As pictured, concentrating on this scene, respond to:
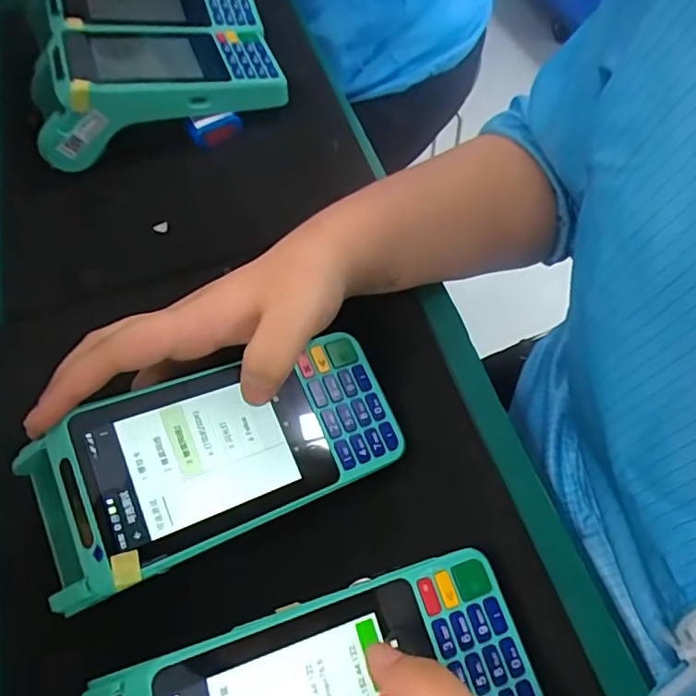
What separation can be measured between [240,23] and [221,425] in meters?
0.342

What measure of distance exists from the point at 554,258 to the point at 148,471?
11.10 inches

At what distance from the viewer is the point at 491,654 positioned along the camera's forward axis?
0.220 metres

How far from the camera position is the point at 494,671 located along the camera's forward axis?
217mm

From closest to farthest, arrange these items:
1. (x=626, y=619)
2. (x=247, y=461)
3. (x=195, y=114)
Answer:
(x=247, y=461), (x=626, y=619), (x=195, y=114)

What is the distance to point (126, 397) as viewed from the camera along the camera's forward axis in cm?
23.9

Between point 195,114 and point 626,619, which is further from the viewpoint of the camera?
point 195,114

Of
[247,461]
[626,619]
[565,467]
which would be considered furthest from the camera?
[565,467]

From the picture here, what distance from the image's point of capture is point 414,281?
0.319 meters

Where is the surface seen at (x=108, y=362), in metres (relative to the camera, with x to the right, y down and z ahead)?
(-0.097, 0.006, 0.224)

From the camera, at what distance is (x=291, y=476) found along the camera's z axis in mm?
249

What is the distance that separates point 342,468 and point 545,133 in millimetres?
218

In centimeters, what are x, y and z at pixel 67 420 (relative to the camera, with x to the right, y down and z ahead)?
(-11.5, 3.0, 22.6)

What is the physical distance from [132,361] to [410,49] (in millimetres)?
580

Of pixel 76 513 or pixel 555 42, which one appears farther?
pixel 555 42

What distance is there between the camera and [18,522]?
316mm

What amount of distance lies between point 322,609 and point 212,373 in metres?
0.112

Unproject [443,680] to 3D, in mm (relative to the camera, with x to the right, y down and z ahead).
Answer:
(31, 106, 177)

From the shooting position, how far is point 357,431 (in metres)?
0.265

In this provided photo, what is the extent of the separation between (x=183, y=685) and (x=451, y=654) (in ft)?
0.330

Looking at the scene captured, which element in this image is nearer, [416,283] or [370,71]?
[416,283]

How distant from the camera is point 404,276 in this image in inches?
12.23

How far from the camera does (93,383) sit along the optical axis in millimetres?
225
